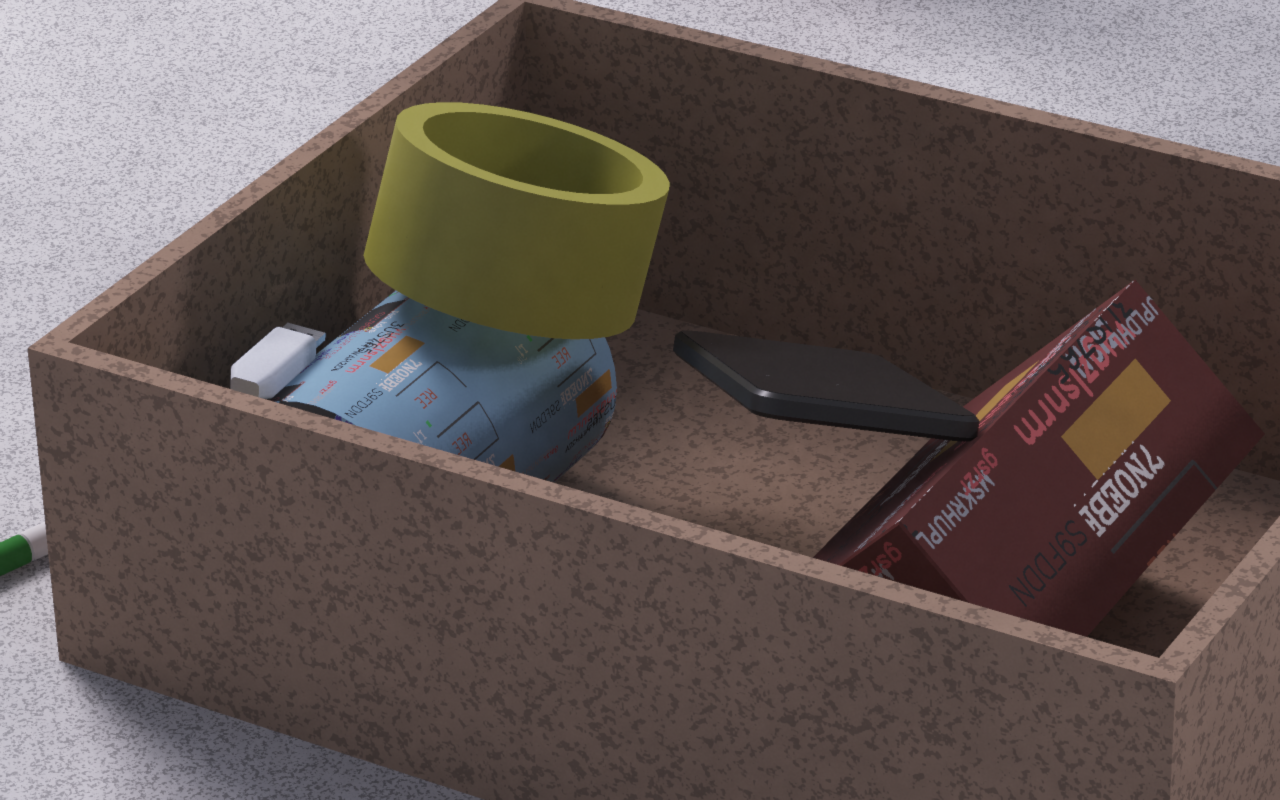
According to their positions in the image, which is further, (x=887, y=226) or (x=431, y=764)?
(x=887, y=226)

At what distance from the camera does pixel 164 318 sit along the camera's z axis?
1525mm

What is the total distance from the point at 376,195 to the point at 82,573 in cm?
19.5

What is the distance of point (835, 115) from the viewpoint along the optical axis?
163.8cm

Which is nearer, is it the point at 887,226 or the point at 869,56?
the point at 887,226

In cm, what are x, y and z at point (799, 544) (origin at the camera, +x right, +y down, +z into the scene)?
(5.5, 4.9, 158.3)

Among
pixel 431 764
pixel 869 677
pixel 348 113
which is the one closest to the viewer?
pixel 869 677

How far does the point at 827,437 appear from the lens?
1.644 metres

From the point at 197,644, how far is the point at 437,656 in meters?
0.097

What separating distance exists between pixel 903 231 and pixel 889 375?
144 mm

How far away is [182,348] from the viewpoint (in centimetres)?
153.9

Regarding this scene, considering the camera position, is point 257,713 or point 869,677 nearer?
point 869,677

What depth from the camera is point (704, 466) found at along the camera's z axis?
1.629 metres

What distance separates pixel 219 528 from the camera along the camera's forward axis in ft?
4.818

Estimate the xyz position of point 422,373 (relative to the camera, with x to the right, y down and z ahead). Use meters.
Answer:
(-0.072, -0.009, 1.525)

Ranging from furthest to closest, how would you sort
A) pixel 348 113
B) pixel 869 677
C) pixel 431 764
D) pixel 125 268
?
pixel 125 268
pixel 348 113
pixel 431 764
pixel 869 677

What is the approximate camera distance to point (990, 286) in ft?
5.374

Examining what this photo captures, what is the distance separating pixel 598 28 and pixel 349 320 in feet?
0.474

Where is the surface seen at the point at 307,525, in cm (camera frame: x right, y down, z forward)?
(-10.4, 3.9, 144.8)

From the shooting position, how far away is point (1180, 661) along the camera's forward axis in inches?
51.53

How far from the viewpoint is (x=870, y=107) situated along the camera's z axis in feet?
5.344

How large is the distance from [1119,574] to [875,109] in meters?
0.257

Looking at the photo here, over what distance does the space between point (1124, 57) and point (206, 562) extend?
22.72 inches
